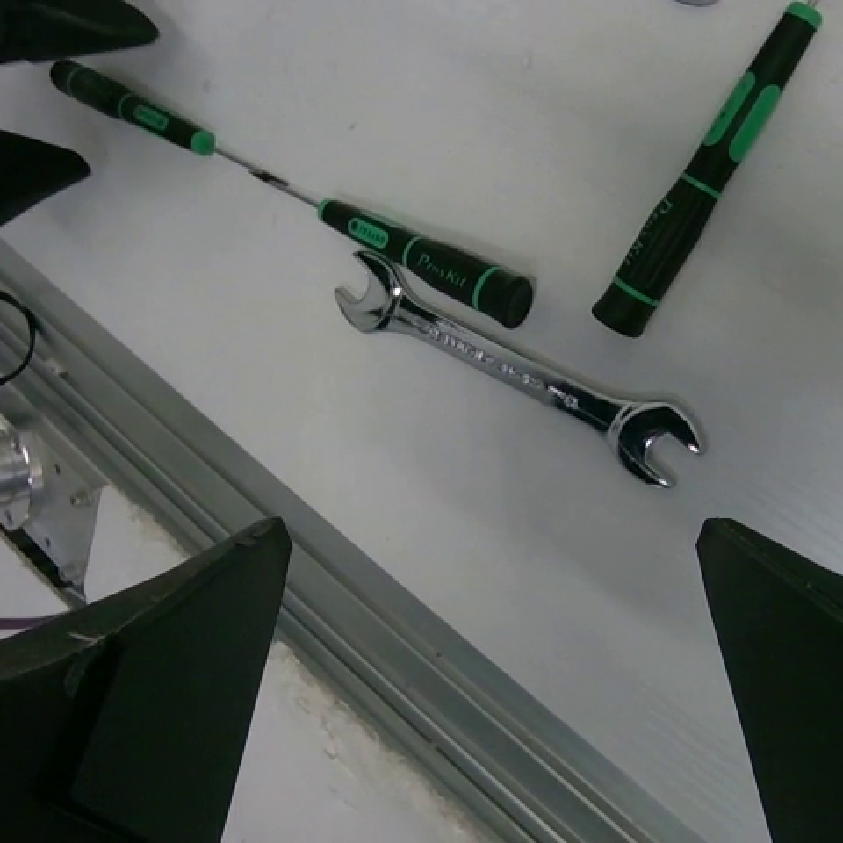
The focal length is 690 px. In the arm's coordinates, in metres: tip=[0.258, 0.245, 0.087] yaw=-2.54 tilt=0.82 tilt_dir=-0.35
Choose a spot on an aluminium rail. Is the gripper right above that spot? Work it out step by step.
Aluminium rail: pixel (352, 606)
Going straight down, the gripper lands at: (643, 445)
Offset right in the image ≈ -0.147 m
Offset up in the image ≈ -0.099 m
Image right, in the arm's axes = (cos(yaw), sin(yaw)) = (cos(-2.54), sin(-2.54)) = (-0.824, -0.566)
Image up, in the arm's axes = (-sin(yaw), cos(yaw)) = (0.566, -0.824)
Move = offset right × image right + offset up × image up = -0.147 × (-0.824, -0.566) + (-0.099) × (0.566, -0.824) = (0.065, 0.165) m
Target = tip + move = (0.258, 0.245) + (0.065, 0.165) = (0.323, 0.410) m
Distance to move = √(0.065² + 0.165²) = 0.177 m
Lined up (within 0.02 m)? 0.177 ≥ 0.02, so no
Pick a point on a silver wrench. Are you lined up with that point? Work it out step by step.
Silver wrench: pixel (518, 369)
Going straight down, the gripper lands at: (643, 445)
Offset right in the image ≈ -0.048 m
Offset up in the image ≈ 0.022 m
Image right, in the arm's axes = (cos(yaw), sin(yaw)) = (cos(-2.54), sin(-2.54)) = (-0.824, -0.566)
Image up, in the arm's axes = (-sin(yaw), cos(yaw)) = (0.566, -0.824)
Move = offset right × image right + offset up × image up = -0.048 × (-0.824, -0.566) + 0.022 × (0.566, -0.824) = (0.052, 0.009) m
Target = tip + move = (0.258, 0.245) + (0.052, 0.009) = (0.310, 0.254) m
Distance to move = √(0.052² + 0.009²) = 0.053 m
Lined up (within 0.02 m)? 0.053 ≥ 0.02, so no
